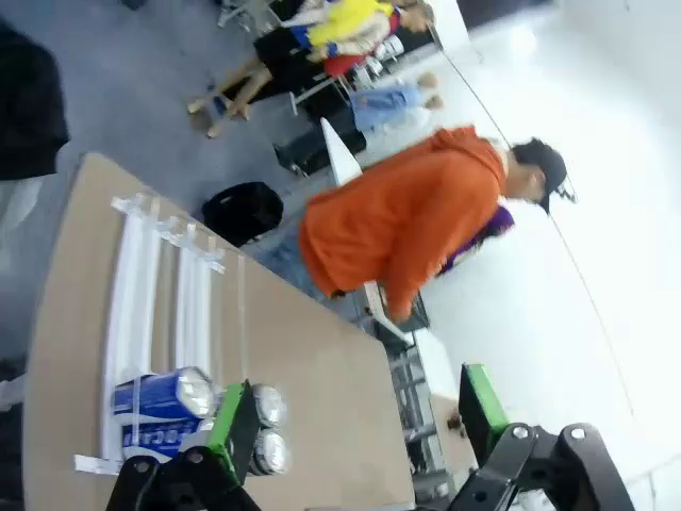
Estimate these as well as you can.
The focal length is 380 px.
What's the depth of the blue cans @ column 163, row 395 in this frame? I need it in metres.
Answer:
0.340 m
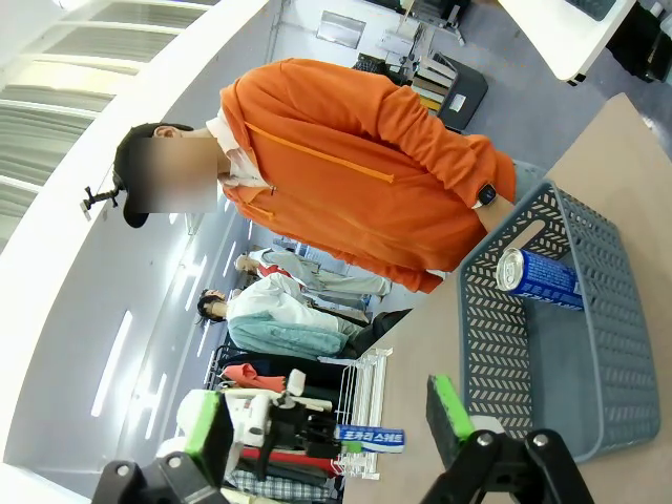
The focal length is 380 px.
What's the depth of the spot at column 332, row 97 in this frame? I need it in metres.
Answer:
0.594 m
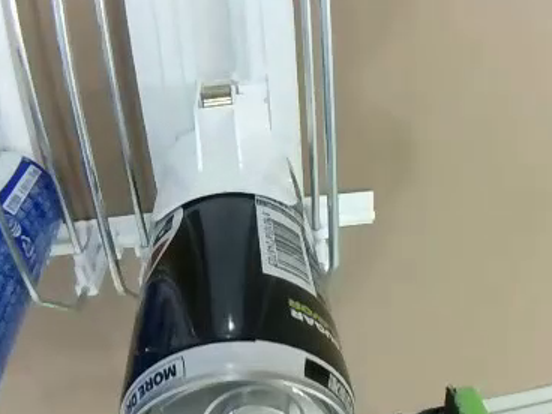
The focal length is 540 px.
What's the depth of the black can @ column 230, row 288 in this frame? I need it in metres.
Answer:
0.124 m
